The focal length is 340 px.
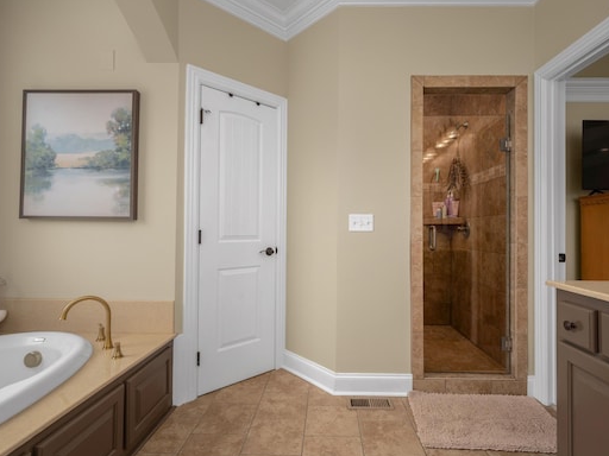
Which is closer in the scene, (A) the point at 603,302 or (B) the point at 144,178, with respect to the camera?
(A) the point at 603,302

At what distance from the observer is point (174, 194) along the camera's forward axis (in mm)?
2230

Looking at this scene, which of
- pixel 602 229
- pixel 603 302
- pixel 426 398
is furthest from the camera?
pixel 602 229

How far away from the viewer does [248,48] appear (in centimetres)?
257

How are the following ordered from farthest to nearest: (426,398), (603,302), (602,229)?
(602,229) > (426,398) > (603,302)

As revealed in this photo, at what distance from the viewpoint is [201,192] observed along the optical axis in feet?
7.75

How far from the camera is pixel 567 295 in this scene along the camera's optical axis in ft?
3.82

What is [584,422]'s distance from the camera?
3.49 feet

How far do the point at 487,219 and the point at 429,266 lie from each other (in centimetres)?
113

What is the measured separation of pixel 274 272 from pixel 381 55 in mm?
1805

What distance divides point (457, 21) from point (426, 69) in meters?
0.40

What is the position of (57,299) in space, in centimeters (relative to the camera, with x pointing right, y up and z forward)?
(-159, -47, 224)

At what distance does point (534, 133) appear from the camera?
2.25 meters

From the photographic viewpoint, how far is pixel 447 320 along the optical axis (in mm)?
3680

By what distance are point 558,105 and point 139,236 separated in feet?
9.63

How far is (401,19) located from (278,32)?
966 mm

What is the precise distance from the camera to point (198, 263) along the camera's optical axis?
7.63 ft

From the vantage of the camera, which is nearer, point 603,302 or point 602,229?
point 603,302

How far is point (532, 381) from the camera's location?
223cm

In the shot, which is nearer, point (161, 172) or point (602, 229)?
point (161, 172)

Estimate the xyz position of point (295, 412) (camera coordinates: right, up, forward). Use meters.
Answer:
(-0.05, -1.15, 2.08)

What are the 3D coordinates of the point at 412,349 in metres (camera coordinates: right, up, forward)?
(0.75, -0.85, 2.30)

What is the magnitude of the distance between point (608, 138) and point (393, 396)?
293 centimetres
